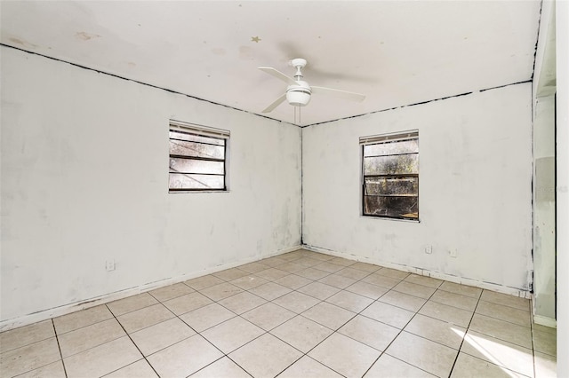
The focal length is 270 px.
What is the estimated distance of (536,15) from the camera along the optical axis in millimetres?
1938

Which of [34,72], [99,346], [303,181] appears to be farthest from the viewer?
[303,181]

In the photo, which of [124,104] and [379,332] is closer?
[379,332]

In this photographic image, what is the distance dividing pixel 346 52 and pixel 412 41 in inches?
22.1

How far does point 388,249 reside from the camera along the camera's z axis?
425 centimetres

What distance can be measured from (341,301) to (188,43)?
10.0ft

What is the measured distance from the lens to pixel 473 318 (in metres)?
2.63

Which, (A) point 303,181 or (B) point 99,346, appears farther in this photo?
(A) point 303,181

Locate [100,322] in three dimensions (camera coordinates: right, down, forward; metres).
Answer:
(-1.77, 1.28, 2.55)

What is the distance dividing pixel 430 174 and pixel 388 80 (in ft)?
5.11

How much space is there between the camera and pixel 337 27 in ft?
6.88

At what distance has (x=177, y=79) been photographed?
10.4 feet

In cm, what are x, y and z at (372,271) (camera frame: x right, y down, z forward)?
(135, 127, 405)

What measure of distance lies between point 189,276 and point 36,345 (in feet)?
5.56

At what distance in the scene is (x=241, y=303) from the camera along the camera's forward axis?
2.94 m

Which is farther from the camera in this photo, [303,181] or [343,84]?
[303,181]

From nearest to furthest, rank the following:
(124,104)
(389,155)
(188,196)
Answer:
(124,104) < (188,196) < (389,155)

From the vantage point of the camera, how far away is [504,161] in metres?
3.25

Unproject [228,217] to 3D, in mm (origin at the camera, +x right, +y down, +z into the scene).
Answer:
(-885, 460, 4223)

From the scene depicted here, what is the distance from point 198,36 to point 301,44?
0.89 metres

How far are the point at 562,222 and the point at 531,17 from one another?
1774mm

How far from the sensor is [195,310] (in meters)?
2.80

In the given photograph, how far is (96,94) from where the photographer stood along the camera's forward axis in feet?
9.60
